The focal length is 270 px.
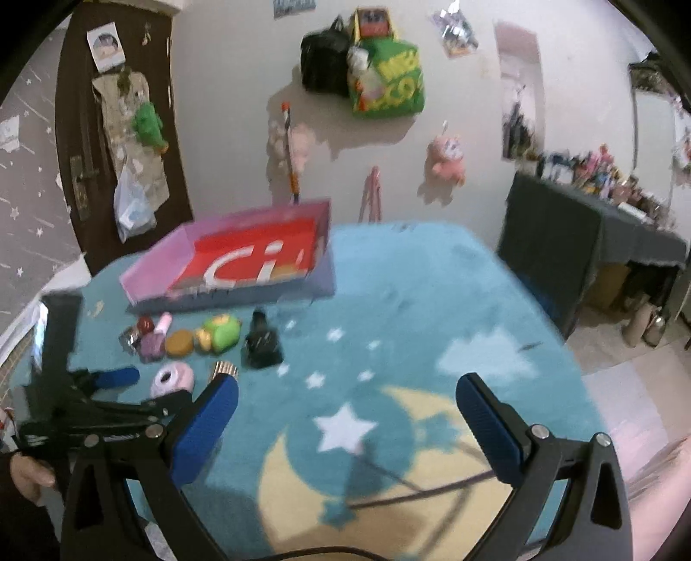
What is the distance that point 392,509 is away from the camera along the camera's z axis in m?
0.12

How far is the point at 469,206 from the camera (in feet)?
4.14

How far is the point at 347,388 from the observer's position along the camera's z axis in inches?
8.24

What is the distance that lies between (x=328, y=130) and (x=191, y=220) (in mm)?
931

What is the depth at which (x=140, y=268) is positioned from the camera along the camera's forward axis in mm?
328

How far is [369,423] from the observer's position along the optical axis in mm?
180

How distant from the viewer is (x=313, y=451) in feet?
0.54

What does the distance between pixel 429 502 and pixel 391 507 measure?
0.079 ft

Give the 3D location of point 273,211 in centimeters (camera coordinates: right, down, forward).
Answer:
(-13.6, -16.5, 46.3)

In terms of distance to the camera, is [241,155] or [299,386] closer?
[299,386]

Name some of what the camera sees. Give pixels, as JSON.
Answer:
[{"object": "cable", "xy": [425, 494]}, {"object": "dark-draped shelf", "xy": [582, 241]}]

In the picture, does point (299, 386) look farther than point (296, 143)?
No

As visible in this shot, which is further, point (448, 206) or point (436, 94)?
point (448, 206)

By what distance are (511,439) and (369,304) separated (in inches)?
9.63

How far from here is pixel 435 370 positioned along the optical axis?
0.700ft

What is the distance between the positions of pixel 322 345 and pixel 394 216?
1209 mm

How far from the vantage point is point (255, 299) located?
0.31 m

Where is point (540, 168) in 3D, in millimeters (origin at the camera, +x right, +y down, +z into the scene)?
(1005, -679, 973)
